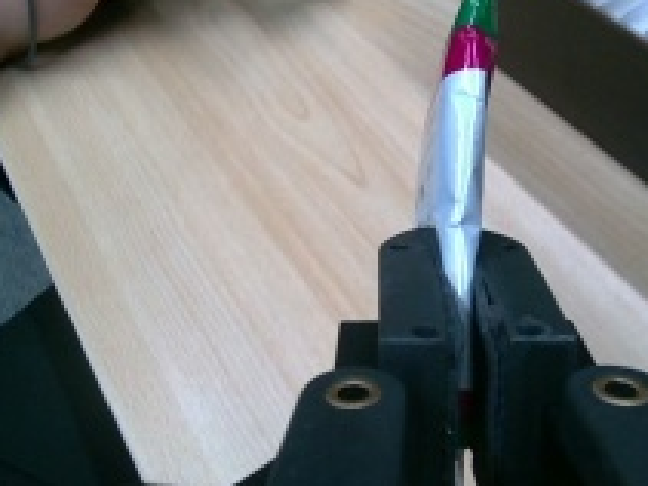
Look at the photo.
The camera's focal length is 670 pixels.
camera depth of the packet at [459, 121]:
107 millimeters
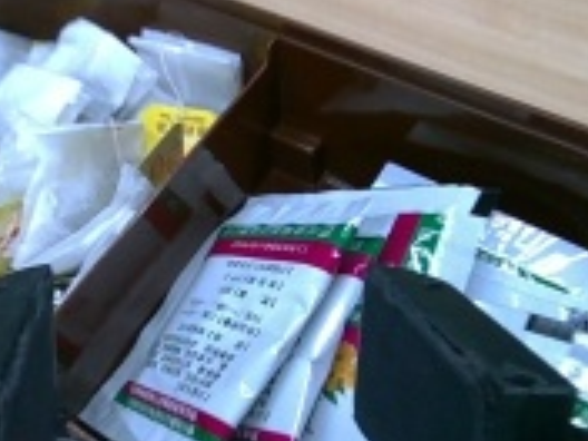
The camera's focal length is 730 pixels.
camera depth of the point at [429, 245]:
194 millimeters
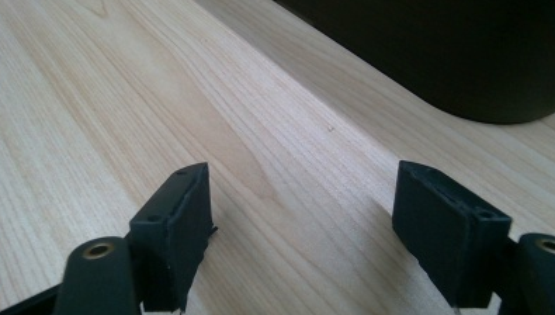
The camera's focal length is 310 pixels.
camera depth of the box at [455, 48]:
109 millimeters
